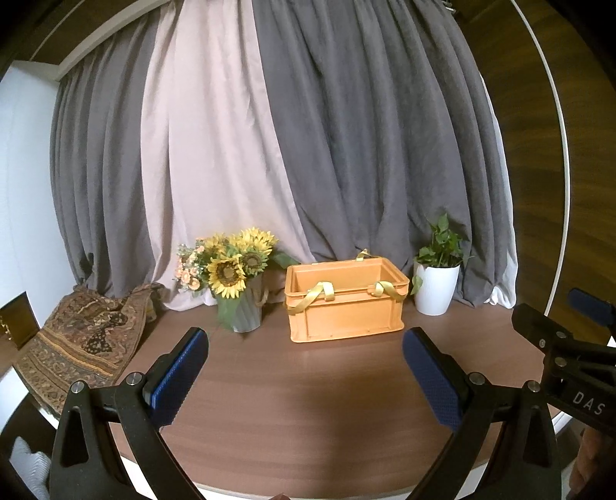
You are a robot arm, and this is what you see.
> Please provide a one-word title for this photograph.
Tabletop
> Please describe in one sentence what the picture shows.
The picture shows a brown wooden surface holding an orange crate with yellow straps, a vase of sunflowers and other flowers, a green plant in a white pot and a patterned fabric item, with grey and pale pink curtains behind them and black gripper fingers with blue pads in the foreground.
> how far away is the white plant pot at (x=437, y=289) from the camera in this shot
Close to 56.0 centimetres.
